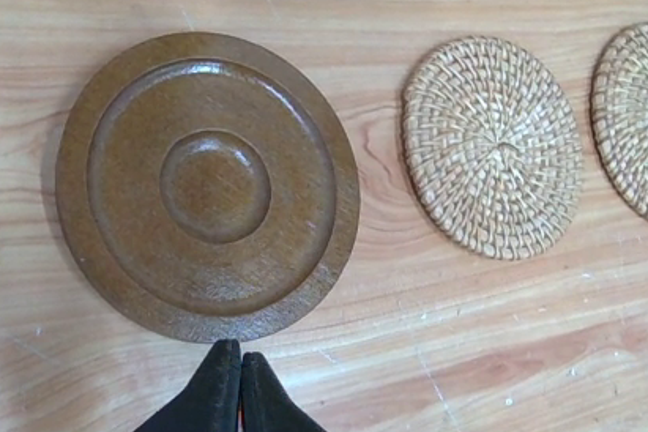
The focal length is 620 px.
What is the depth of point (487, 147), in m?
0.263
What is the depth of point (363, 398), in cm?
23.8
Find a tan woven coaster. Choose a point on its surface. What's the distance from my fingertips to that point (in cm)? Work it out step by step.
Where the fingertips would meet: at (238, 361), depth ≈ 14.9 cm
Tan woven coaster: at (492, 145), depth ≈ 26.4 cm
Ahead = object depth - fingertip depth = 26.4 - 14.9 = 11.5 cm
Right of the fingertips ≈ 10.9 cm
Down from the fingertips ≈ -7.8 cm
Straight-line distance = √(ahead² + right² + down²) = √(11.5² + 10.9² + (-7.8)²) = 17.7 cm
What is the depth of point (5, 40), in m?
0.202
